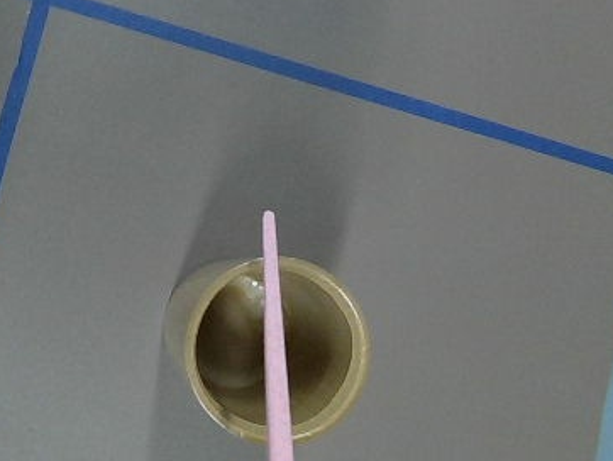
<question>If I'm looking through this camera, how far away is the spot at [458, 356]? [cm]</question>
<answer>49.5 centimetres or so.</answer>
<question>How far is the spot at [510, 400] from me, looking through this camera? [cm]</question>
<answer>50.2 centimetres, roughly.</answer>
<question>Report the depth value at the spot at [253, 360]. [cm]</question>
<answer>That's 45.0 centimetres.</answer>
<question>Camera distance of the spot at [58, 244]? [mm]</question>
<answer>440 millimetres or so.</answer>
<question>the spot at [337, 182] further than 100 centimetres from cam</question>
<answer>Nope</answer>
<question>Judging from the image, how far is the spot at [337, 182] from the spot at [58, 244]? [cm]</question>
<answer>Around 17.1 centimetres, point to point.</answer>
